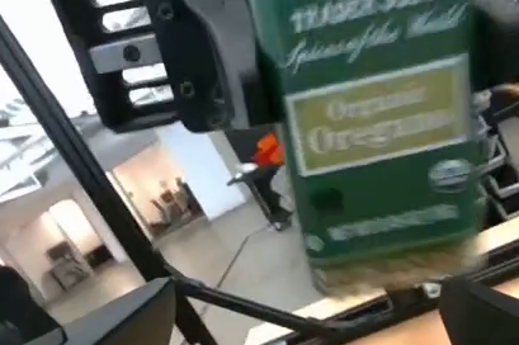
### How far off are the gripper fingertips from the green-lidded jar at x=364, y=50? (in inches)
approx. 2.4in

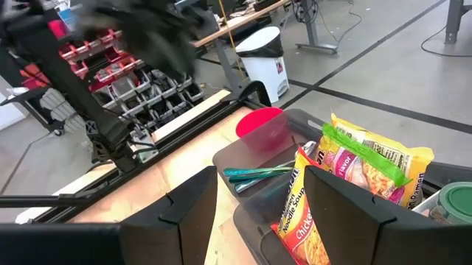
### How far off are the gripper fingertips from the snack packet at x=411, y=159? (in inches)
approx. 8.1in

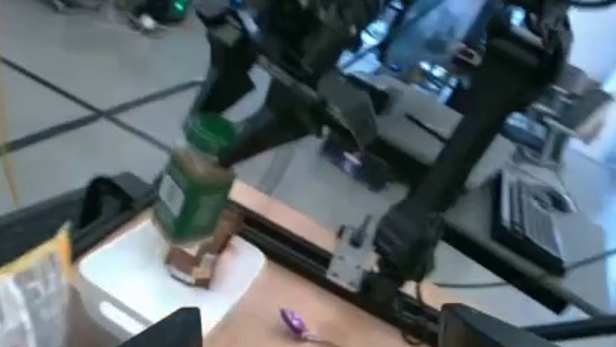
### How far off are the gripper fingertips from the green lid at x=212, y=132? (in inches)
approx. 10.8in

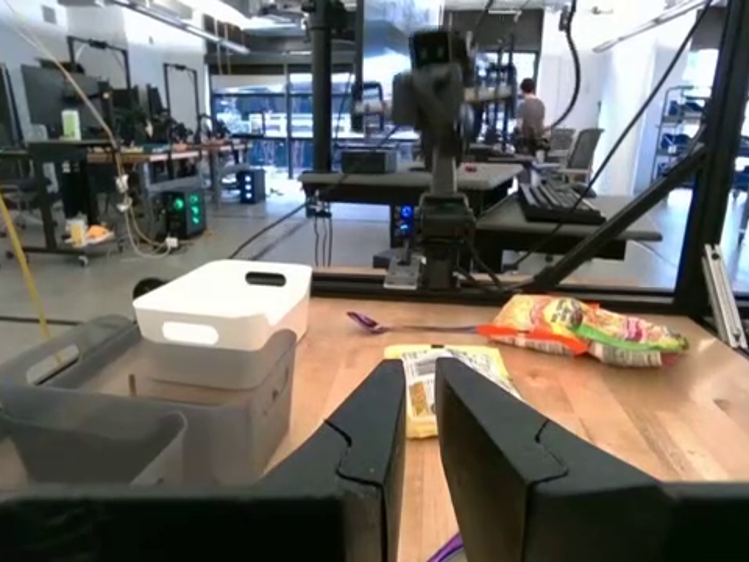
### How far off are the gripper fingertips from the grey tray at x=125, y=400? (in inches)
approx. 10.6in

